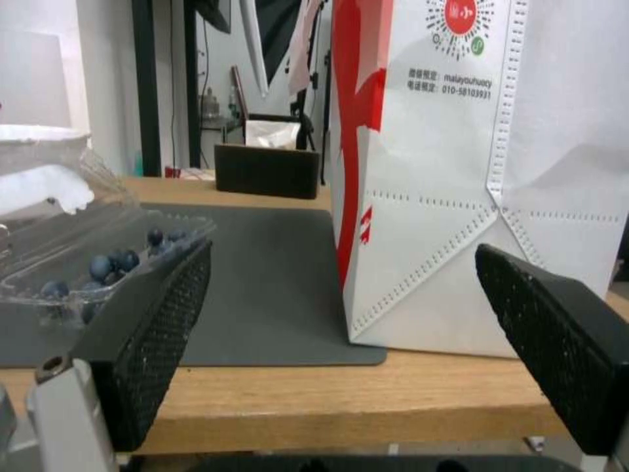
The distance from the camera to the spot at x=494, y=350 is 24 cm.
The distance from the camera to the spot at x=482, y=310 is 24 cm.
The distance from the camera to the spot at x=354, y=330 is 25 cm.
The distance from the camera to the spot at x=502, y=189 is 22 cm.
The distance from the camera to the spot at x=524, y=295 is 9 cm.
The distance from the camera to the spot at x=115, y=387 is 7 cm.
